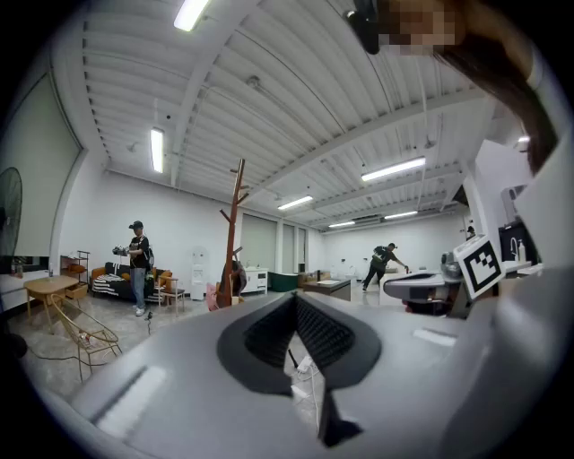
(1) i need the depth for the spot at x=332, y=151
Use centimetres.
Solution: 185.0 cm
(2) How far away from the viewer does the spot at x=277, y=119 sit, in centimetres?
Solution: 152.1 cm
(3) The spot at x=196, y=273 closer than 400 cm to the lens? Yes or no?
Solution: yes
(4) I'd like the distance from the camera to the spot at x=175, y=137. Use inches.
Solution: 56.0 in
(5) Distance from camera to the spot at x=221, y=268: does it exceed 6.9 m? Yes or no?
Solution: no
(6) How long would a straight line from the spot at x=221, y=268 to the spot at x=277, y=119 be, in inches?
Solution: 140.9 in
